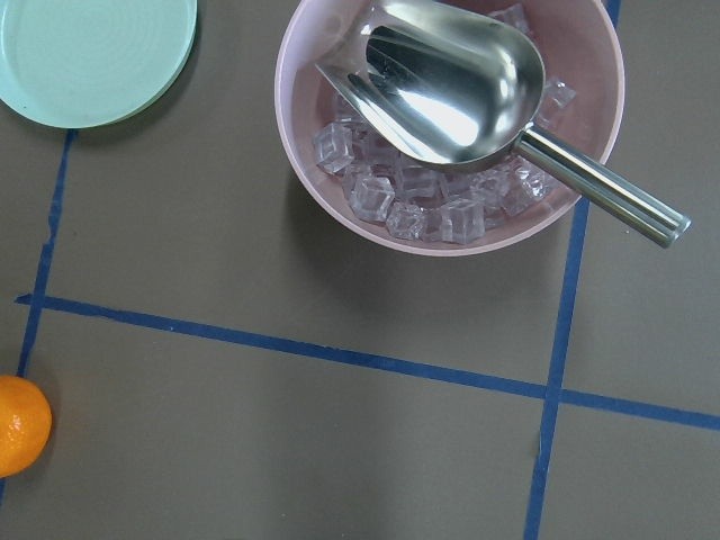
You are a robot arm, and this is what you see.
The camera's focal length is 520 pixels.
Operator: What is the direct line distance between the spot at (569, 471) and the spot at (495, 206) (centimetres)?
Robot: 19.9 centimetres.
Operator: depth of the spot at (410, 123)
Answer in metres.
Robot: 0.313 metres.
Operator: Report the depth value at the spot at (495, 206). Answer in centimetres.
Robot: 33.5 centimetres.
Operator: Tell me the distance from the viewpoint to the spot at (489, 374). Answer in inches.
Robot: 15.0 inches.
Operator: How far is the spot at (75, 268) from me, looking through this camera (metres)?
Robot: 0.411 metres.
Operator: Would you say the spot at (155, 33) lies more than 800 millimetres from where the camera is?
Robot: No.
